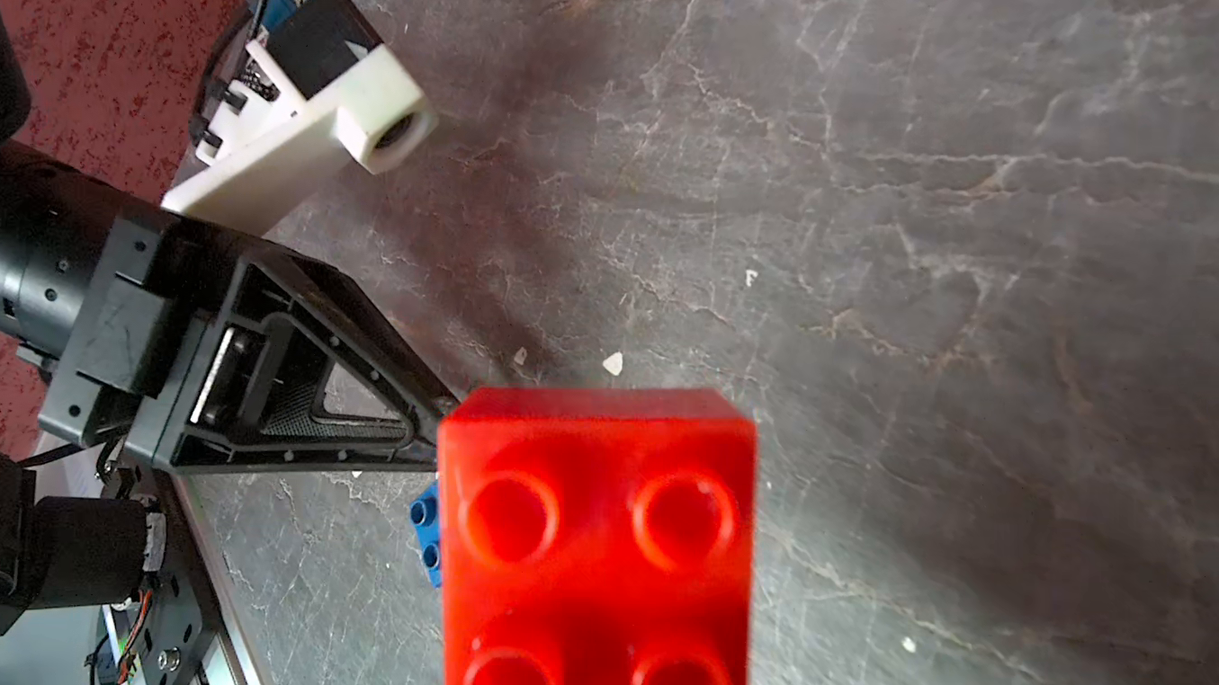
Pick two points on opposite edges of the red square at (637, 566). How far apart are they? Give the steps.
Physical span ≈ 3.1 cm
Opposite edges: (443, 566), (750, 566)
Span in pixels = 750 - 443 = 307 px
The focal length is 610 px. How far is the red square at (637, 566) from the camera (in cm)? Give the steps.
Depth = focal length × physical span / span in pixels = 610 × 3.1 / 307 = 6.2 cm
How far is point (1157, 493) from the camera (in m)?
0.142
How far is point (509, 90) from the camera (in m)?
0.307
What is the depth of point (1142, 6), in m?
0.162
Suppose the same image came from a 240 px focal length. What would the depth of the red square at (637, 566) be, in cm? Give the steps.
Depth = focal length × physical span / span in pixels = 240 × 3.1 / 307 = 2.4 cm
